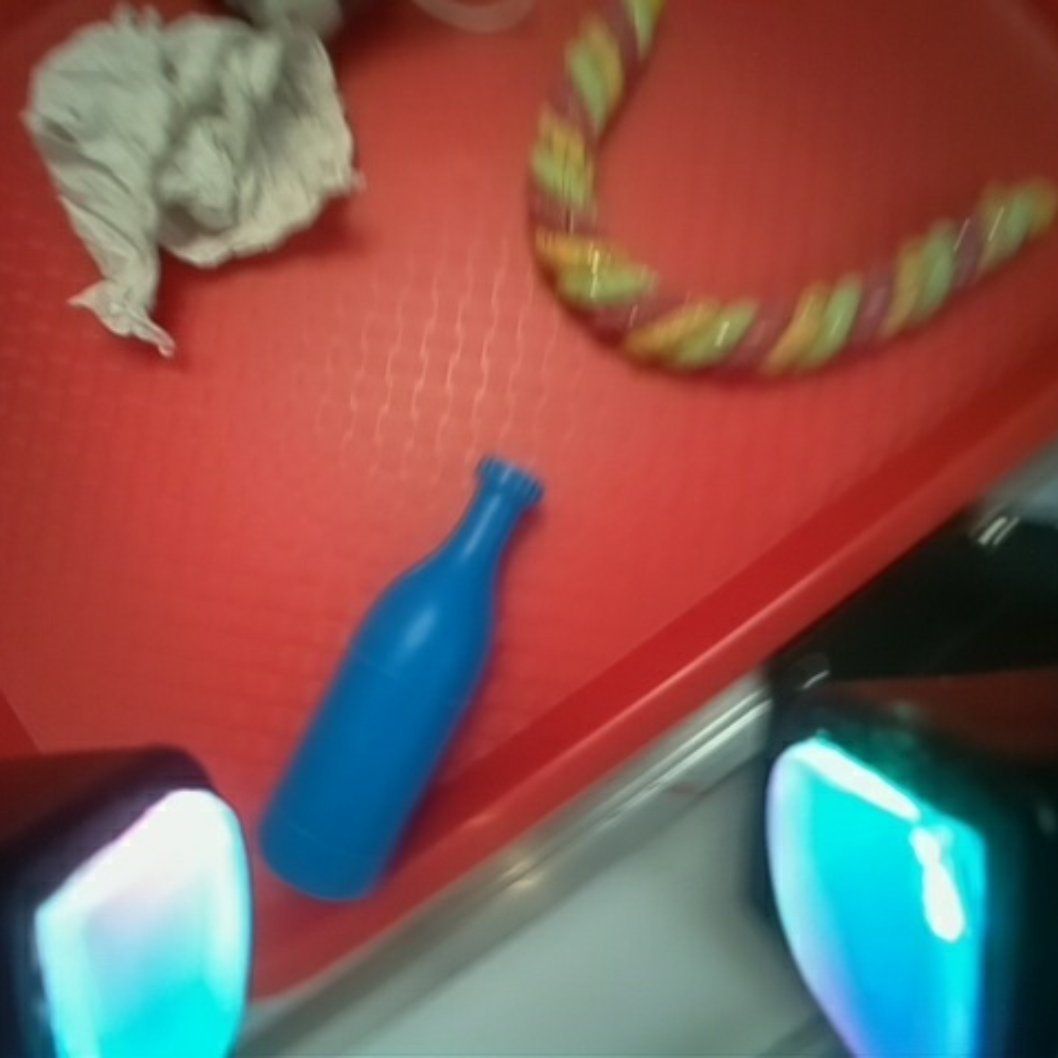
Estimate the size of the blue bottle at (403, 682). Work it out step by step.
True span ≈ 10.7 cm
Opposite edges: (300, 886), (514, 468)
Span in the image = sqrt((514 - 300)^2 + (886 - 468)^2) = 470 px
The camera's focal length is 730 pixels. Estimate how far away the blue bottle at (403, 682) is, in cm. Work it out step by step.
Depth = focal length * true span / span in the image = 730 * 10.7 / 470 = 16.6 cm
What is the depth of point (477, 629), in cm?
17.0
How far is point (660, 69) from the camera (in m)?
0.207
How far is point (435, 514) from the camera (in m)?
0.200
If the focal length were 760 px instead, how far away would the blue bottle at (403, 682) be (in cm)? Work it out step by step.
Depth = focal length * true span / span in the image = 760 * 10.7 / 470 = 17.3 cm
